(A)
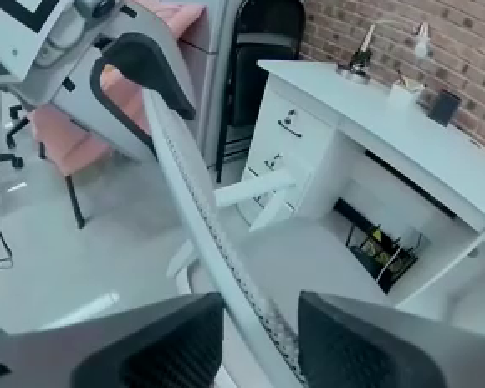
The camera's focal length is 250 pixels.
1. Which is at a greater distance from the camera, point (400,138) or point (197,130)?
point (197,130)
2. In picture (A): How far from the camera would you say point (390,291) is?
102.8 centimeters
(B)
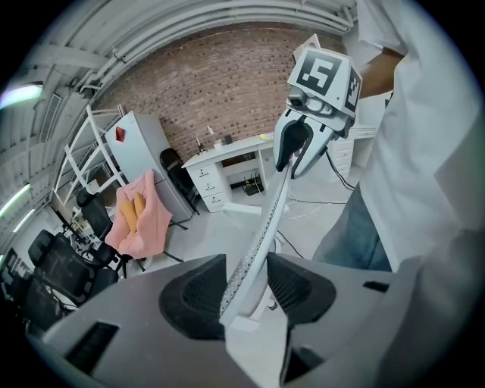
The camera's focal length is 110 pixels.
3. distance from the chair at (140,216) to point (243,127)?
163.8 centimeters
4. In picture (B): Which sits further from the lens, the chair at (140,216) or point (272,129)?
point (272,129)
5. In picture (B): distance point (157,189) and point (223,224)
93.3 centimeters
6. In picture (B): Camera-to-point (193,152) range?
160.4 centimeters
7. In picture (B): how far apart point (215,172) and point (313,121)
122.2 centimeters
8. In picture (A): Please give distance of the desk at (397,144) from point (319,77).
42.0 centimeters
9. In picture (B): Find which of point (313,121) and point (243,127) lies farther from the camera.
point (243,127)
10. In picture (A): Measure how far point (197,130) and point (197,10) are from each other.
56.0 centimeters
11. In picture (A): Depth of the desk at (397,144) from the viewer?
57.6 centimeters
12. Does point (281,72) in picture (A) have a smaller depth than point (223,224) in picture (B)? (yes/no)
yes
